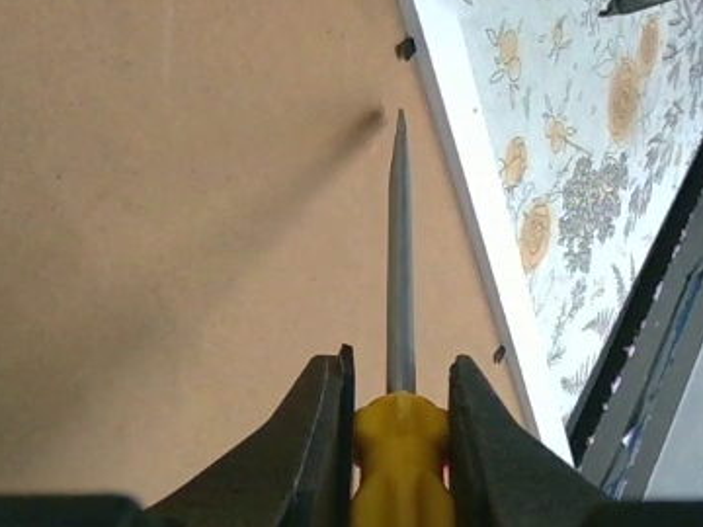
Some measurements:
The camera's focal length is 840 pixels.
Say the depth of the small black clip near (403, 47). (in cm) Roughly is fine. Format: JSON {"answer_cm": 21}
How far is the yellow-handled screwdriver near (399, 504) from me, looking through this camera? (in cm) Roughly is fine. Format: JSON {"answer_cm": 11}
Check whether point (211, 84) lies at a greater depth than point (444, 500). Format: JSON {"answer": true}
